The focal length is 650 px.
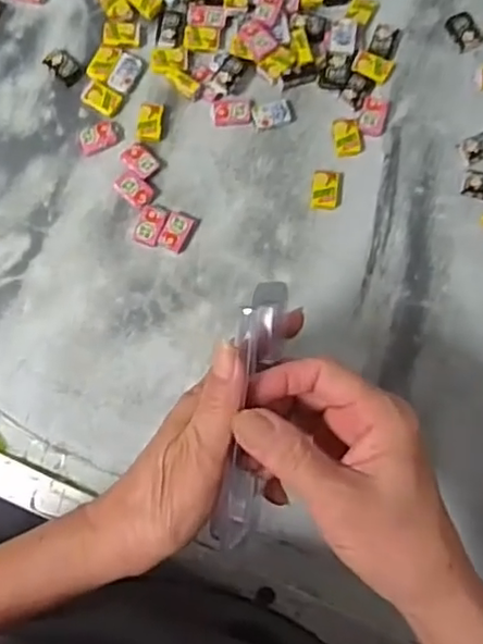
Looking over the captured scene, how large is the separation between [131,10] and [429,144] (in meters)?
0.238

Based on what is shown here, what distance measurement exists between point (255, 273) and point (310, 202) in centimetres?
6.4

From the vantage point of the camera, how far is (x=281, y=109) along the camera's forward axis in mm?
457

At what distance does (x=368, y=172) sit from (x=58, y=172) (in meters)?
0.221

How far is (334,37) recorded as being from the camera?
0.461m

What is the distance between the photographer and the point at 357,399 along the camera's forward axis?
31.1 cm

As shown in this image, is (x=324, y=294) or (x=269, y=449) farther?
(x=324, y=294)

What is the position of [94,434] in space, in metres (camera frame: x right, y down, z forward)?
(-0.099, 0.074, 0.432)

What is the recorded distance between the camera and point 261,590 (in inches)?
16.70

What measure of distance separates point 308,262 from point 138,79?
0.592 feet

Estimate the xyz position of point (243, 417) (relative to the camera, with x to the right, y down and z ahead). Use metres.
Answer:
(0.000, 0.043, 0.303)

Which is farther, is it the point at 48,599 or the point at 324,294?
the point at 324,294

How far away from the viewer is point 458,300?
1.490 ft

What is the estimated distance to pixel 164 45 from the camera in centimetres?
45.8

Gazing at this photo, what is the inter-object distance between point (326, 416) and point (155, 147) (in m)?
0.233

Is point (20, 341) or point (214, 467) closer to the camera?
point (214, 467)

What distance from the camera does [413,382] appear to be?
448 millimetres

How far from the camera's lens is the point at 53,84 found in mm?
453

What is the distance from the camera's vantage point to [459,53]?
0.479 m

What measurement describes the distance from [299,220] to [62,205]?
0.552 feet

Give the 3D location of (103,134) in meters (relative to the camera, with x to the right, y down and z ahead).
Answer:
(-0.098, -0.134, 0.445)
